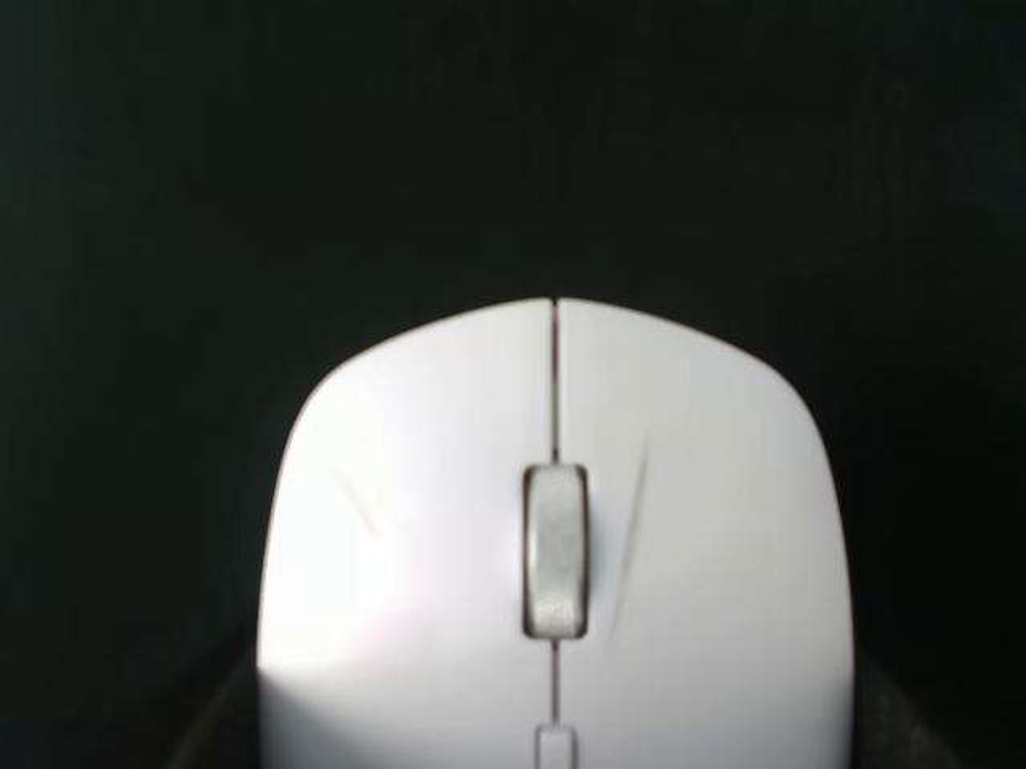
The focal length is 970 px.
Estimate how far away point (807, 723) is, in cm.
9.2
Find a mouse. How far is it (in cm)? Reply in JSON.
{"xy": [557, 535], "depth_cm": 9.1}
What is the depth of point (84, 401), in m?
0.15
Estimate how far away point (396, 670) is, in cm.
9.0
